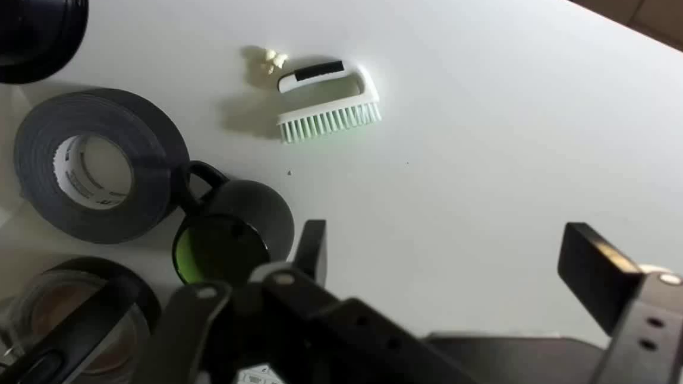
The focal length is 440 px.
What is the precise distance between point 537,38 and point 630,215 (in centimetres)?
21.9

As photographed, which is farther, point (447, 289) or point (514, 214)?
point (447, 289)

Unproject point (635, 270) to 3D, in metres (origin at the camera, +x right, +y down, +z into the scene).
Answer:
(0.085, 0.023, 0.123)

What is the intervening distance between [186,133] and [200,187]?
59 millimetres

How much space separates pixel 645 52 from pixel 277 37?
0.358 metres

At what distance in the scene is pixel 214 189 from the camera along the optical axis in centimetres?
44.2

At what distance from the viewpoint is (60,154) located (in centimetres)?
44.0

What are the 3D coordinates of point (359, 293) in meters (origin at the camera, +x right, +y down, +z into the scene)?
(0.022, 0.119, 0.513)

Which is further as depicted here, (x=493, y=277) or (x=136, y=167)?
(x=493, y=277)

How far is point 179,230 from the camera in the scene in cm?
38.5

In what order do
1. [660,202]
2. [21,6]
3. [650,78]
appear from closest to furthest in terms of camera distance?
[21,6] < [650,78] < [660,202]

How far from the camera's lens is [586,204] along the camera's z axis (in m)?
0.459

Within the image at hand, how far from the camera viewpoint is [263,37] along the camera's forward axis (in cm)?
42.9

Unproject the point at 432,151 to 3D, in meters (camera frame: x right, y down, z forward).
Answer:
(0.096, -0.043, 0.453)

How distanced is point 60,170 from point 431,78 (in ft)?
1.250

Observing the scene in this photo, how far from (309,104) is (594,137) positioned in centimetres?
29.4

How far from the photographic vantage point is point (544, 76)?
423mm

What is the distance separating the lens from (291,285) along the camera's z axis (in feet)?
0.373

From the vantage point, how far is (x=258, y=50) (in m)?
0.434

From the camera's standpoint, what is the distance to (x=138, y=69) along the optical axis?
0.448 meters

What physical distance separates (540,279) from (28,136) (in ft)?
1.804

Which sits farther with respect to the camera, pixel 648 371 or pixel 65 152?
pixel 65 152

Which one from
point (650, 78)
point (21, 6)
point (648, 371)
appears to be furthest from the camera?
point (650, 78)
